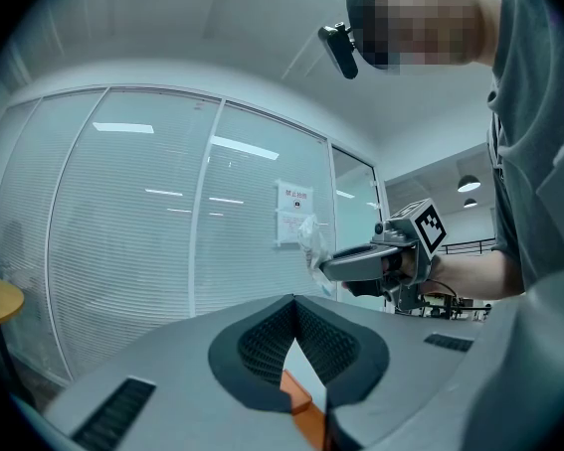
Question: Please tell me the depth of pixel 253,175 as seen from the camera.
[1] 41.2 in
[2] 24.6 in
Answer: 1

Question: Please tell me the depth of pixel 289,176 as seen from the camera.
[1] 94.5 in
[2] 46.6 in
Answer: 2

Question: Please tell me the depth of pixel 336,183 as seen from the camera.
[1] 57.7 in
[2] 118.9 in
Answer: 1

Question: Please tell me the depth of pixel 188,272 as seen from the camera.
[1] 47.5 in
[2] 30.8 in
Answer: 2

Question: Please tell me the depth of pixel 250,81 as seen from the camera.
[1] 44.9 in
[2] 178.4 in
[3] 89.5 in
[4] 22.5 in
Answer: 1

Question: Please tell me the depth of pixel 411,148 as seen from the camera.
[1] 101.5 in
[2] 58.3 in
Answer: 2

